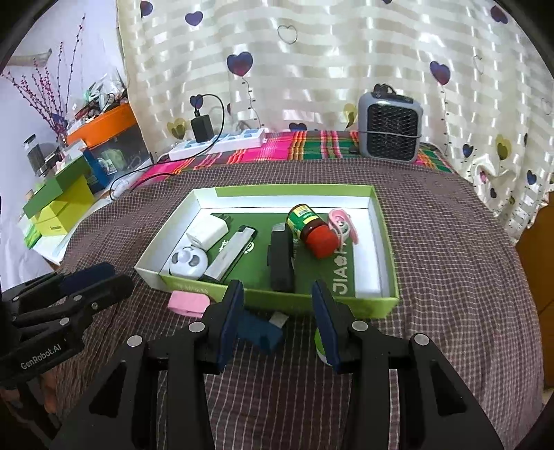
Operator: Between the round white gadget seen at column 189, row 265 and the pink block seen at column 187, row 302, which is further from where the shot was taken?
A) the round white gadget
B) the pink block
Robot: A) the round white gadget
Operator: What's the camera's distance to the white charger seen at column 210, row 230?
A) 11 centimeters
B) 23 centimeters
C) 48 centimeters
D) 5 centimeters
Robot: B) 23 centimeters
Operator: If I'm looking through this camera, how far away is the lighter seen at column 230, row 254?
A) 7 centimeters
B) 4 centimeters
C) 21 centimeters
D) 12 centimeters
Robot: C) 21 centimeters
